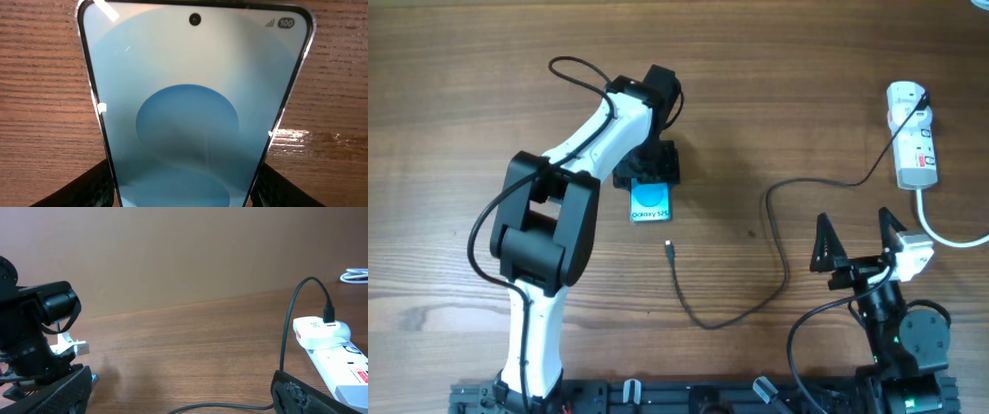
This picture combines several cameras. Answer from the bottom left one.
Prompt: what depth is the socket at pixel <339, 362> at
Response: Around 10.5 inches

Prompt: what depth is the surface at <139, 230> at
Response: Around 22.4 inches

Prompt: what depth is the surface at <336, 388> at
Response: Around 9.5 inches

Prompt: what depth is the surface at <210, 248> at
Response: Around 22.1 inches

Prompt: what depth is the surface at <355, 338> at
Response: Around 13.2 inches

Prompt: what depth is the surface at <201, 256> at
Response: Around 22.7 inches

